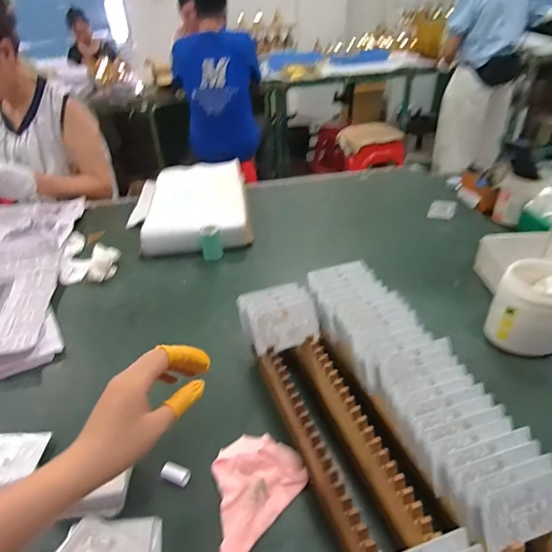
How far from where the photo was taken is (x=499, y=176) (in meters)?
0.99

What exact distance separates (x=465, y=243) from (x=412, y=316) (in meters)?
0.41

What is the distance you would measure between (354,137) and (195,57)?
3.069 feet

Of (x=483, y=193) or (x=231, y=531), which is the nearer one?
(x=231, y=531)

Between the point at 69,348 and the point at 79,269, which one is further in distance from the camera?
the point at 79,269

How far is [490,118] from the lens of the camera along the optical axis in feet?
7.58

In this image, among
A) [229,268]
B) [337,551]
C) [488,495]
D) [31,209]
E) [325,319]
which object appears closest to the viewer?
[488,495]

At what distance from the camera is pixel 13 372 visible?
589 millimetres

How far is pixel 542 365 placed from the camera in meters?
0.56

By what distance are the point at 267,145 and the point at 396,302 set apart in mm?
2354

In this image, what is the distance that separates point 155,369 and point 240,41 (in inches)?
86.64

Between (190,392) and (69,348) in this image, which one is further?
(69,348)

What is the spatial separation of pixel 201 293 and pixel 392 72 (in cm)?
217.5

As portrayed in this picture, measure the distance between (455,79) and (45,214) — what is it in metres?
2.14

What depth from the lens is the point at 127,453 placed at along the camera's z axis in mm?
313

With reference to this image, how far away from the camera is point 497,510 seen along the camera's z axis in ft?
1.06

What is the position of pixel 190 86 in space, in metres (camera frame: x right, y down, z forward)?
(-0.451, -0.945, 2.245)

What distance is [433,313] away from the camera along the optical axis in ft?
2.14

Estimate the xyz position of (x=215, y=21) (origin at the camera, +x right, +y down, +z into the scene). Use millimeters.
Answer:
(-312, -1229, 2221)

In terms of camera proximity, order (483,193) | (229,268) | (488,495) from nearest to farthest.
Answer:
(488,495) → (229,268) → (483,193)

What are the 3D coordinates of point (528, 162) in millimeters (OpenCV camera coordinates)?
(504, -216, 902)

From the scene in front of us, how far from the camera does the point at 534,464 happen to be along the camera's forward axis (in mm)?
341

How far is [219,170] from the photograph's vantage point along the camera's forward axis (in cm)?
117.5
